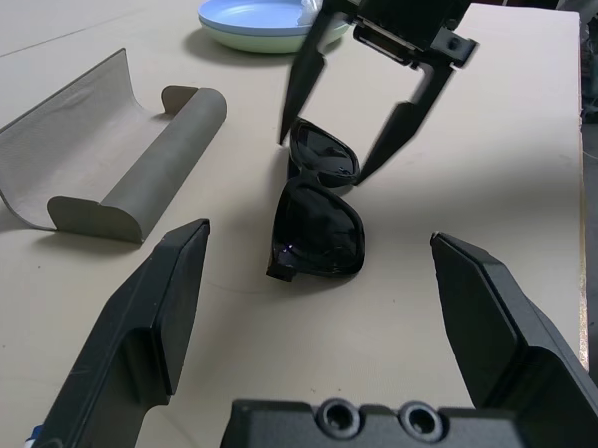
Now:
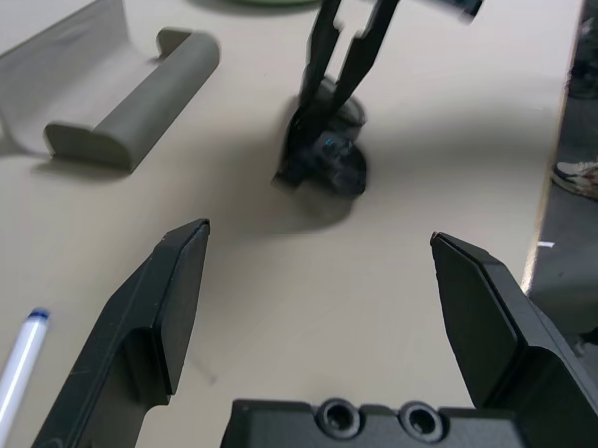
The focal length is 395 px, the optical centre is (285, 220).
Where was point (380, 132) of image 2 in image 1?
[399, 187]
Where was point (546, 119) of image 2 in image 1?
[569, 167]
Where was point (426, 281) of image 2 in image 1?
hidden
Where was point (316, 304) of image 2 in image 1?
[353, 395]
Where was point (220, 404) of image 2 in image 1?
out of view
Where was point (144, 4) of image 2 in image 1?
[146, 58]
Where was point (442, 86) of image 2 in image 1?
[456, 133]
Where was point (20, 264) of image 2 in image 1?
[21, 360]
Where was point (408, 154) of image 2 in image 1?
[431, 210]
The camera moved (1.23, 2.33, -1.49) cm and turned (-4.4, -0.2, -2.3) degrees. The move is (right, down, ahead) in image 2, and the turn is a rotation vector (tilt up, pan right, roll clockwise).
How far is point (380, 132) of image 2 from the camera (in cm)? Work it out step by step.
Same point in image 1: (399, 187)
Lens distortion: small
With the camera's turn undone = (399, 187) rotated by (4.4, 0.2, 2.3) degrees = (403, 161)
Disparity in y = 161 - 132 = 29 px
Pixels from centre = 161 - 220 = -59 px
Depth = (focal length * move down - pixels from centre * move ahead) / disparity = (395 * 2.33 - (-59) * (-1.49)) / 29 = (920.35 - 87.91) / 29 = 832.44 / 29 = 28.7 cm
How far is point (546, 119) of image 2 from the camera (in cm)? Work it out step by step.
Same point in image 1: (569, 167)
Lens distortion: small
With the camera's turn undone = (569, 167) rotated by (4.4, 0.2, 2.3) degrees = (577, 147)
Disparity in x = 577 - 546 = 31 px
Pixels from centre = 577 - 285 = 292 px
Depth = (focal length * move right - pixels from centre * move ahead) / disparity = (395 * 1.23 - 292 * (-1.49)) / 31 = (485.85 - (-435.08)) / 31 = 920.93 / 31 = 29.7 cm
